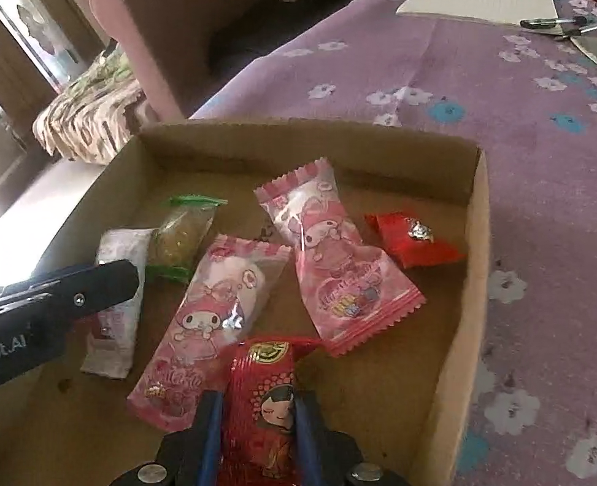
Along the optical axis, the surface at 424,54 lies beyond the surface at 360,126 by 10.7 cm.
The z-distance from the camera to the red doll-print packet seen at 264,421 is 10.6 cm.
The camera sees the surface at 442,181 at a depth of 16.8 cm.
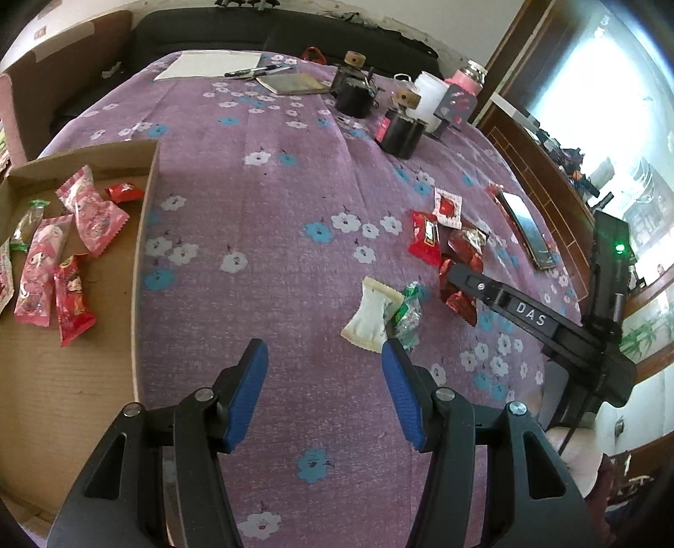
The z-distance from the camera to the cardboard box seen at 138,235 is 12.4 cm.
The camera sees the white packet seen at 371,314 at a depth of 16.8 cm.
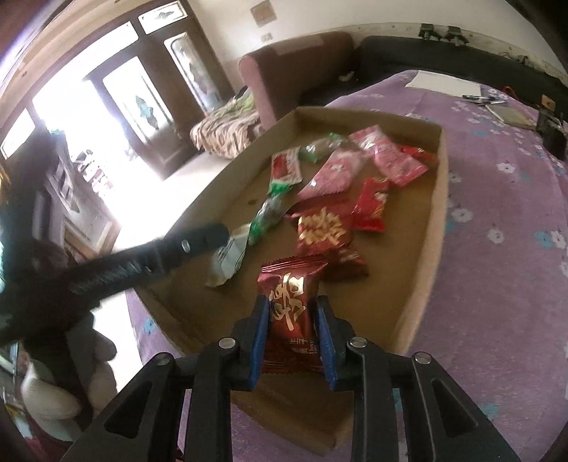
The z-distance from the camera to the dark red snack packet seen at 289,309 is 11.2 cm.
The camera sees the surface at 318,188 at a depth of 18.1 cm.
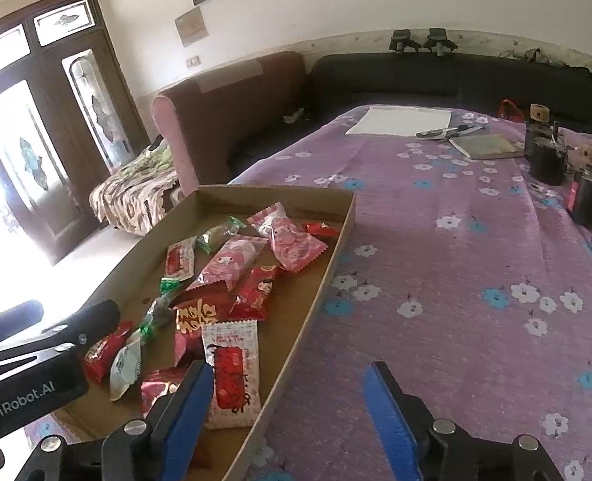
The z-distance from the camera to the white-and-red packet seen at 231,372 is 17.7 cm.
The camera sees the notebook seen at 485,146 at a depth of 41.6 cm.
